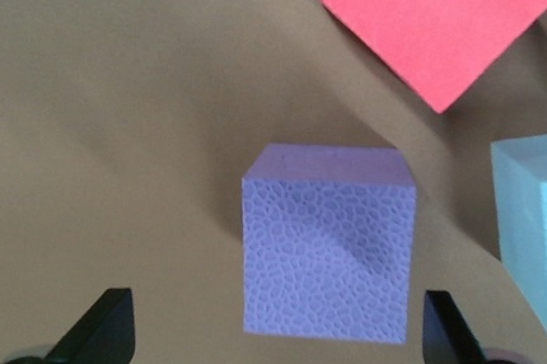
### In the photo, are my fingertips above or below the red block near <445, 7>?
below

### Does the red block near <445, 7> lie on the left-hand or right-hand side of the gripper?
right

